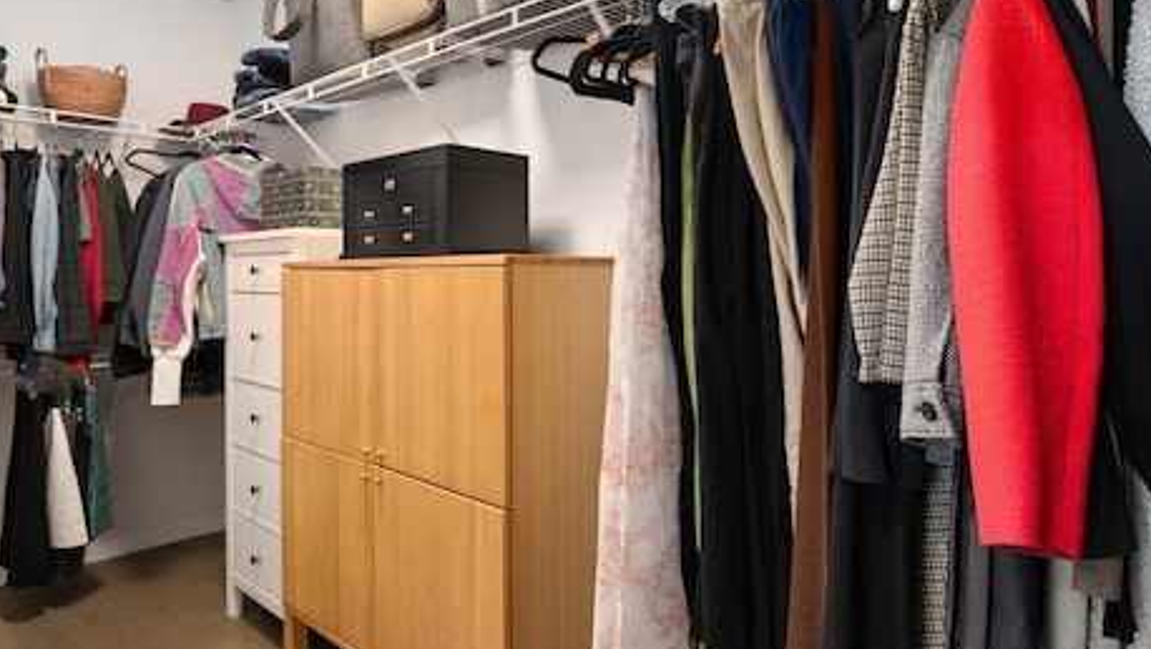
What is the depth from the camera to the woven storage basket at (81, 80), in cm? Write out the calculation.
Edge pixels: (35, 77), (127, 97)
Actual size parallel to the image plane ≈ 37.4 cm
Size in pixels = √((127 - 35)² + (97 - 77)²) = 94 px
Focal length ≈ 710 px
Distance from the camera = focal length × actual size / size in pixels = 710 × 37.4 / 94 = 282.5 cm
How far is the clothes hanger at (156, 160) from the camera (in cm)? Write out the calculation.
Edge pixels: (122, 155), (199, 158)
Actual size parallel to the image plane ≈ 35.5 cm
Size in pixels = √((199 - 122)² + (158 - 155)²) = 77 px
Distance from the camera = focal length × actual size / size in pixels = 710 × 35.5 / 77 = 327.3 cm
